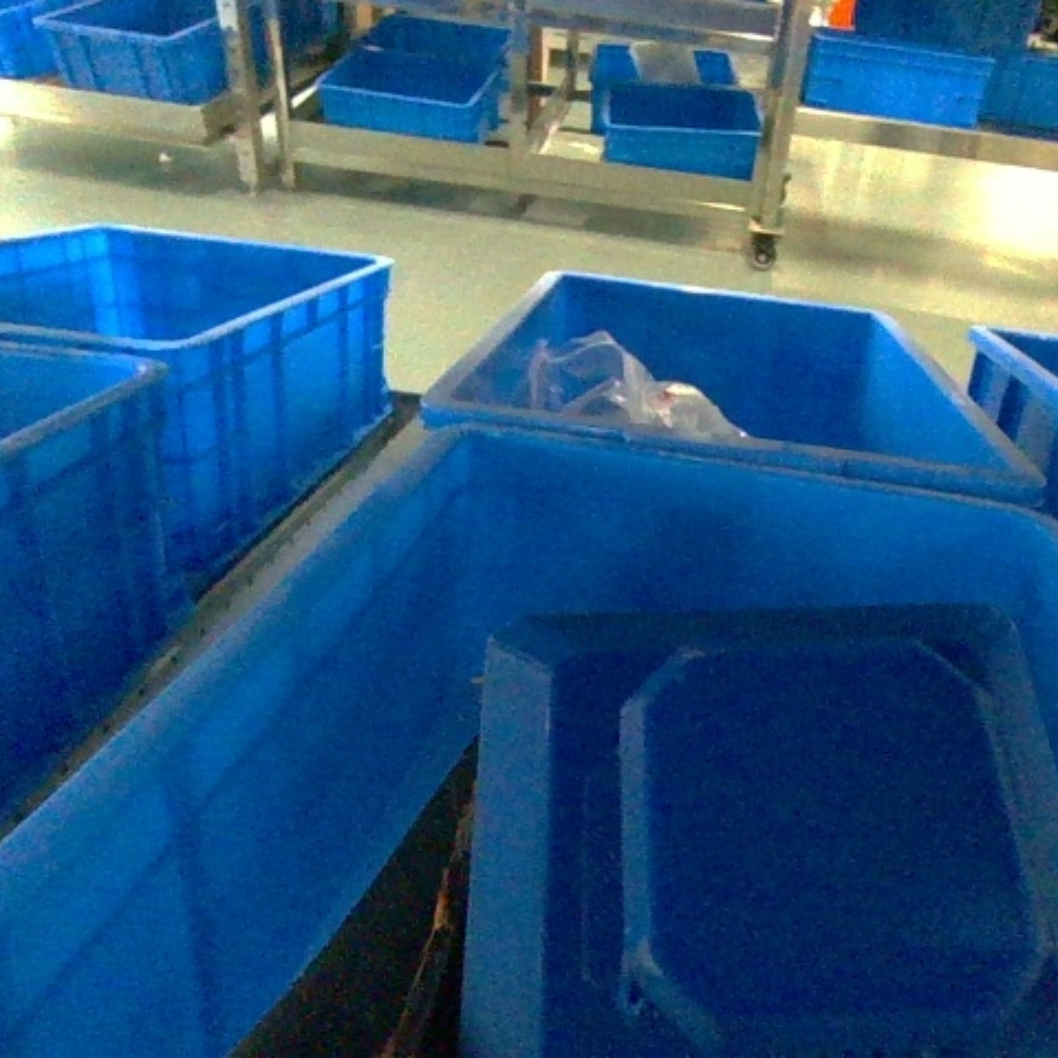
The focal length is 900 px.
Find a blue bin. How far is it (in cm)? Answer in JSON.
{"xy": [851, 402], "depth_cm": 88.9}
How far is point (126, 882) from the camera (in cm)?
21.8
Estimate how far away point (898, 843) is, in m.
0.063
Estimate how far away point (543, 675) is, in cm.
6.7
